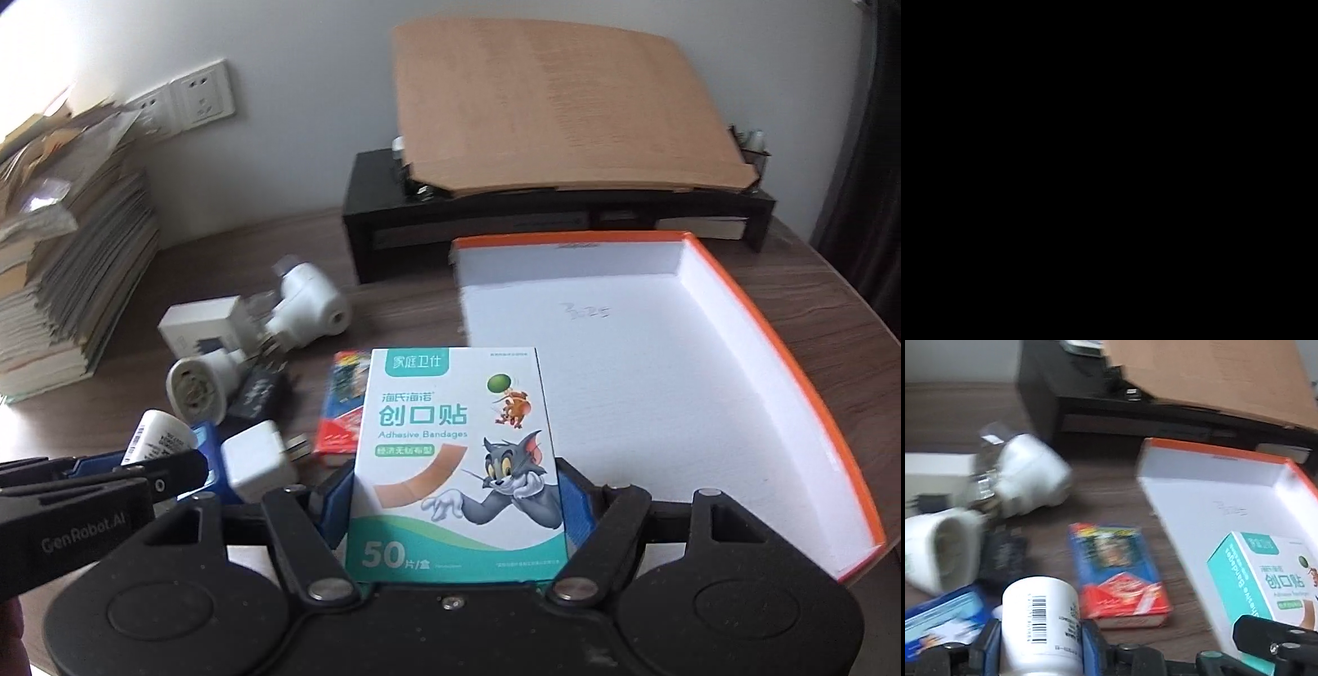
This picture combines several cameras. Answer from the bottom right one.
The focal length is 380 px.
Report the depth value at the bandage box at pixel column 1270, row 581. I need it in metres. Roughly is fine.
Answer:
The camera is 0.18m from the bandage box at pixel column 1270, row 581.
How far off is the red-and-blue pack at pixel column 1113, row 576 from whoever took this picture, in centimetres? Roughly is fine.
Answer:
I'd say 27cm.
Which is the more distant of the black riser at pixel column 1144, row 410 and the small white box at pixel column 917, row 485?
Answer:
I think the black riser.
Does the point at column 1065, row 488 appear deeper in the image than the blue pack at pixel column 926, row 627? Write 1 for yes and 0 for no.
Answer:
1
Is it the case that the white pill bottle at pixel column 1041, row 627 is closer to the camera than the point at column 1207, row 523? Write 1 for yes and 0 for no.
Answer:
1
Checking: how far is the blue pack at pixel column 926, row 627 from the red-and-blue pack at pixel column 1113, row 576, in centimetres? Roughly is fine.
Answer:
Around 14cm, point to point.
